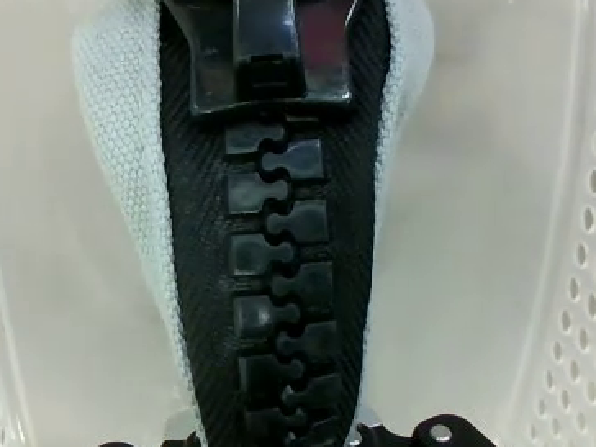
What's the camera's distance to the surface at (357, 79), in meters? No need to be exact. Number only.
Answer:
0.08
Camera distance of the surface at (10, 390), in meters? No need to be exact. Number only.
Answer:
0.19
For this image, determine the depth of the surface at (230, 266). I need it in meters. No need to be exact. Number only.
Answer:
0.07
